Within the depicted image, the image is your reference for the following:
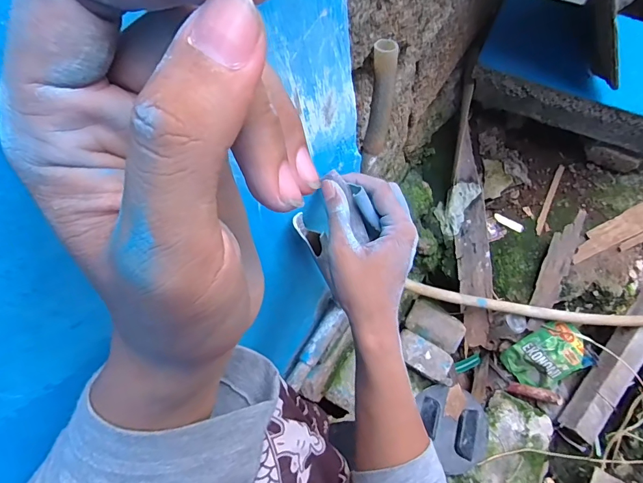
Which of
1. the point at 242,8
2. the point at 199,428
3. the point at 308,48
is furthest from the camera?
the point at 308,48

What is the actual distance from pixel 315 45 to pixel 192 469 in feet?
0.761

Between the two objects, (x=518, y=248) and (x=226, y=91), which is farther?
(x=518, y=248)

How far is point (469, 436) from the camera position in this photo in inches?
25.43

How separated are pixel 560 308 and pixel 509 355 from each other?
0.132 meters

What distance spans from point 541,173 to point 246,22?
0.785m

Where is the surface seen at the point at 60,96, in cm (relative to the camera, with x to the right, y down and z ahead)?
(-6.0, -3.4, 10.1)

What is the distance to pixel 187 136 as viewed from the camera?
3.27 inches

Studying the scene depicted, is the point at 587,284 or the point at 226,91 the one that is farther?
the point at 587,284

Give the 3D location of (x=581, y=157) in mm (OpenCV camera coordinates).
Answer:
(490, -158, 709)

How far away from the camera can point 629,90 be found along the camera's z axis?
1.945 ft

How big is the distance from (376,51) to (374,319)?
23.8cm

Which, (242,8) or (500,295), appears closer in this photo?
(242,8)

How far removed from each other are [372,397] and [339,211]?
0.154 m

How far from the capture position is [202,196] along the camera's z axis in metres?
0.090

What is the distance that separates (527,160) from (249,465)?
734 mm

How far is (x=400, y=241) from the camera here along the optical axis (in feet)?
1.041

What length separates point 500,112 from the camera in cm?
73.8

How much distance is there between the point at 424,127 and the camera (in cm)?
71.7

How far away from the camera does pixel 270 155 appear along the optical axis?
0.350ft

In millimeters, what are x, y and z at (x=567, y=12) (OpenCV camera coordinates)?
(438, -406, 670)

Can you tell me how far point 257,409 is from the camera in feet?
0.679

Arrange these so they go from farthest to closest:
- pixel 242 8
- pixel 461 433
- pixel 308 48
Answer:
pixel 461 433 → pixel 308 48 → pixel 242 8
